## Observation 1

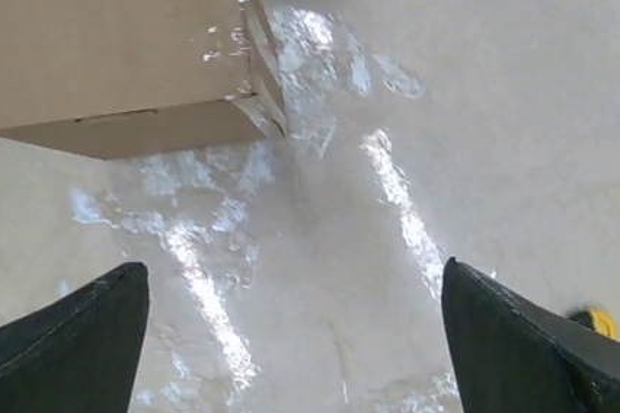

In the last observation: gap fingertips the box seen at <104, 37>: 11.3 centimetres
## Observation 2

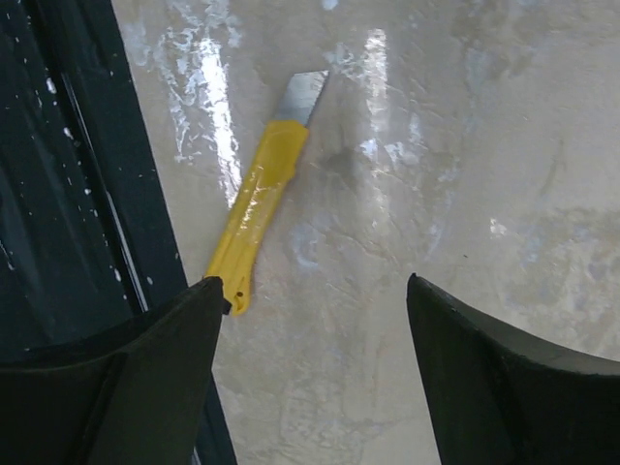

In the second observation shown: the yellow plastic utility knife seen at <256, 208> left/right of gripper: left
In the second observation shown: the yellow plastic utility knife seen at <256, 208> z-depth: 22.0 centimetres
